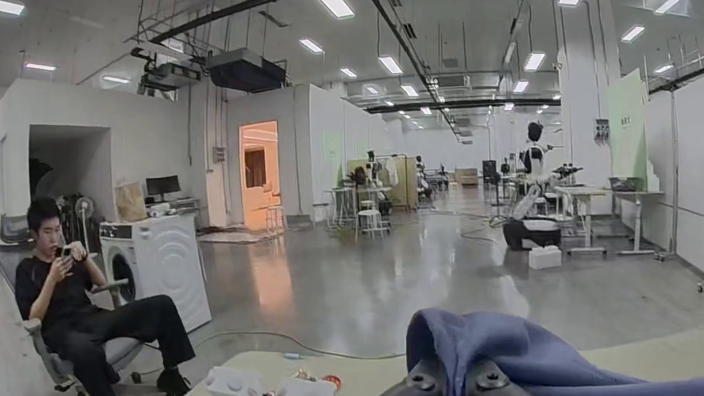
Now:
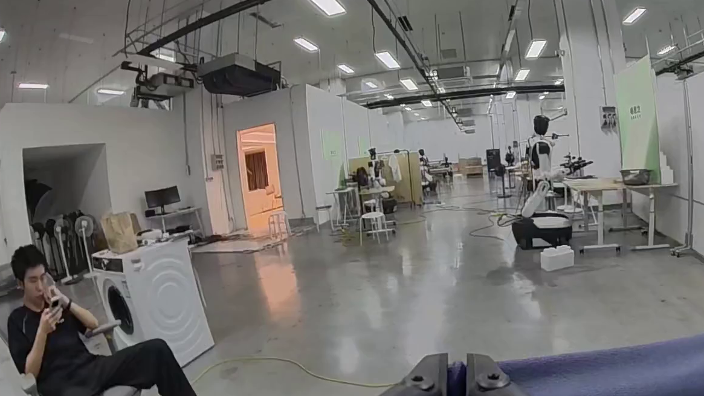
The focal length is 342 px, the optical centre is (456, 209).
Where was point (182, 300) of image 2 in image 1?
[184, 273]
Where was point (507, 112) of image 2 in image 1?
[504, 124]
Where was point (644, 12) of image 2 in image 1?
[643, 30]
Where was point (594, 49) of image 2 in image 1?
[590, 64]
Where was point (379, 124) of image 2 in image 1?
[378, 129]
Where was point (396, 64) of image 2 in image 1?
[399, 70]
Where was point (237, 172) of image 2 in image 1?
[237, 166]
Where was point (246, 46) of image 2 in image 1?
[254, 42]
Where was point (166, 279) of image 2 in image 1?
[171, 250]
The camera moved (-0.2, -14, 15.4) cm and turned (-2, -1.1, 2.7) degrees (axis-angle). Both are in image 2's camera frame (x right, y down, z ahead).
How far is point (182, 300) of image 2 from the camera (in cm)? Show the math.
Match in image 1: (184, 273)
Lens distortion: too large to triangulate
Depth ≈ 173.6 cm
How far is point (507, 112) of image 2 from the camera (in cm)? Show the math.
Match in image 1: (504, 124)
Lens distortion: small
Without the rotation = (504, 124) rotated by (2, 1.1, -2.7) degrees = (507, 109)
Parallax in y = 109 - 112 = -3 px, too small to triangulate
Depth ≈ 662.9 cm
